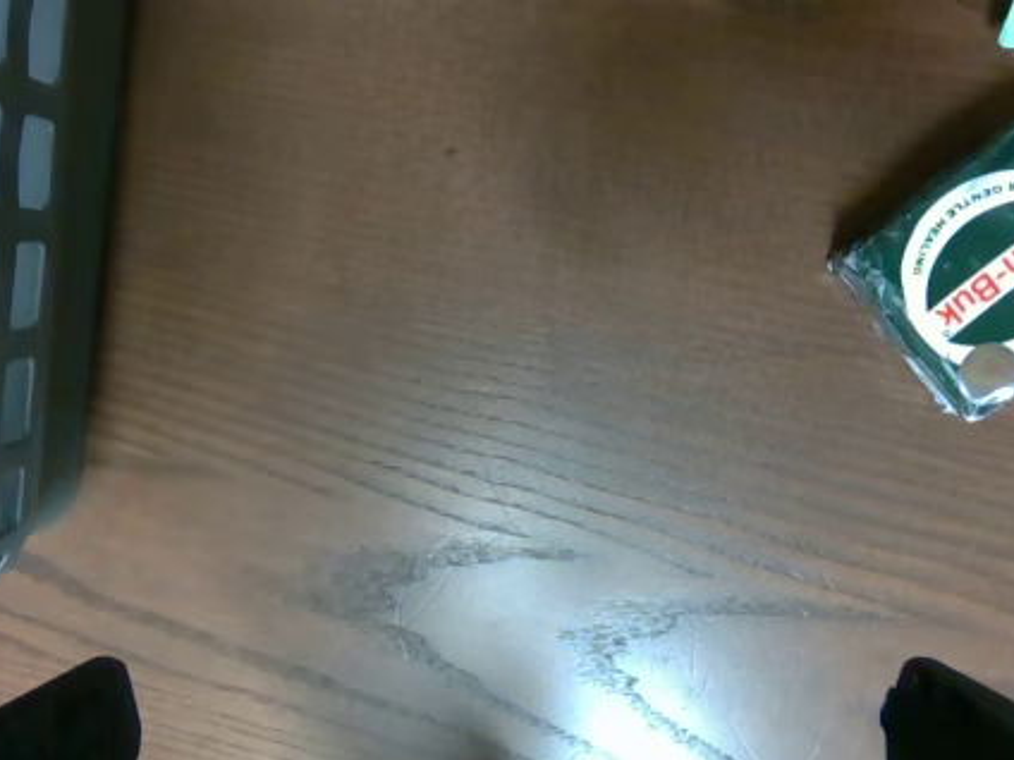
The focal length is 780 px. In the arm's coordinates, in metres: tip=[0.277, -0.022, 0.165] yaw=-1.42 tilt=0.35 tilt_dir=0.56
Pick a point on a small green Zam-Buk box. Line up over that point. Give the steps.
Small green Zam-Buk box: at (1010, 266)
Spot straight below the gripper: (574, 458)
Offset right in the picture ≈ 0.122 m
Offset up in the picture ≈ 0.063 m
Picture right, in the arm's axes = (cos(yaw), sin(yaw)) = (cos(-1.42), sin(-1.42)) = (0.150, -0.989)
Picture up, in the arm's axes = (-sin(yaw), cos(yaw)) = (0.989, 0.150)
Move = offset right · picture right + offset up · picture up = 0.122 · (0.150, -0.989) + 0.063 · (0.989, 0.150) = (0.081, -0.111) m
Goal = tip + move = (0.277, -0.022) + (0.081, -0.111) = (0.358, -0.133) m
Length of the move = √(0.081² + (-0.111)²) = 0.137 m
Lined up before the move (within 0.02 m)? 0.137 ≥ 0.02, so no
